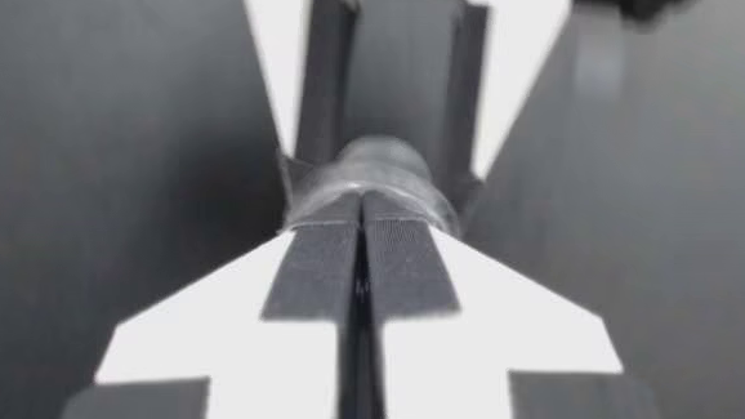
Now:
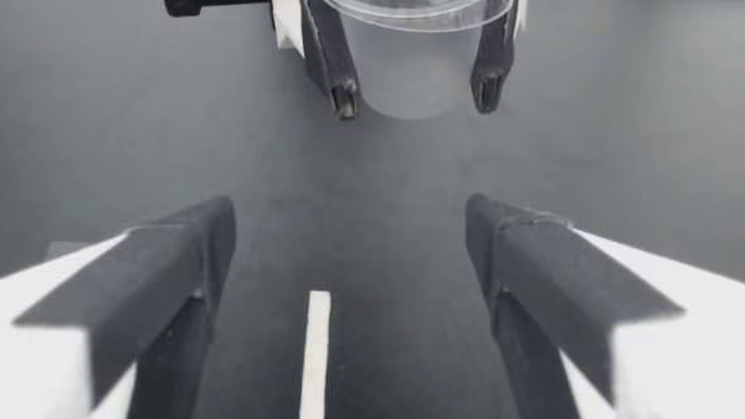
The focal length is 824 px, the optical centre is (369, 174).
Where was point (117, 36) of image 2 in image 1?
out of view
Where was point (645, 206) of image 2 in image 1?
out of view
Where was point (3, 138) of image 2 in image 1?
out of view
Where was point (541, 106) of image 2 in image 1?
out of view
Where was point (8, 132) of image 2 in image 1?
out of view
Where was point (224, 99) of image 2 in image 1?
out of view
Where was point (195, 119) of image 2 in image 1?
out of view
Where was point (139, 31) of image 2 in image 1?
out of view
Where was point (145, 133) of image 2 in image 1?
out of view
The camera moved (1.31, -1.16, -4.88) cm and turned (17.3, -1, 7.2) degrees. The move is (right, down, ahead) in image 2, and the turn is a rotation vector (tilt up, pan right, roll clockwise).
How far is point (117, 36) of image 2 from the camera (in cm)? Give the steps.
In image 1: out of view, so can't triangulate
Depth: about 48.0 cm
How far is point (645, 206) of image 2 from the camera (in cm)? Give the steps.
In image 1: out of view, so can't triangulate
Depth: about 40.9 cm
